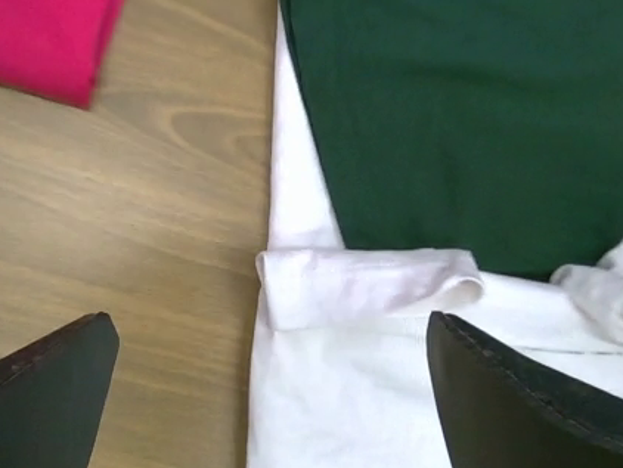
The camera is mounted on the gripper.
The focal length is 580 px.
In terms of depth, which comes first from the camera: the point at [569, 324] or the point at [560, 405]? point at [560, 405]
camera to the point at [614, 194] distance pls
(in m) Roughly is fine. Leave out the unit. 0.34
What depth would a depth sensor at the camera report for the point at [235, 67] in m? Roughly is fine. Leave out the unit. 0.30
